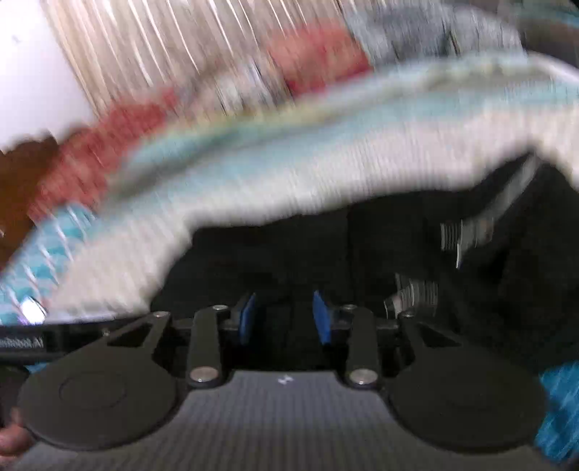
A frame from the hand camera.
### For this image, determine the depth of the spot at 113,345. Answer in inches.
2.5 inches

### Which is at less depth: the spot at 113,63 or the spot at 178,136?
the spot at 178,136

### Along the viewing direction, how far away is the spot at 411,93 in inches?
17.3 inches

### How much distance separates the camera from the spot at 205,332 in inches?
2.9 inches

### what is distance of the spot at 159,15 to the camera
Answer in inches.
36.7 inches

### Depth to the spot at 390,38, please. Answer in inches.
20.9 inches

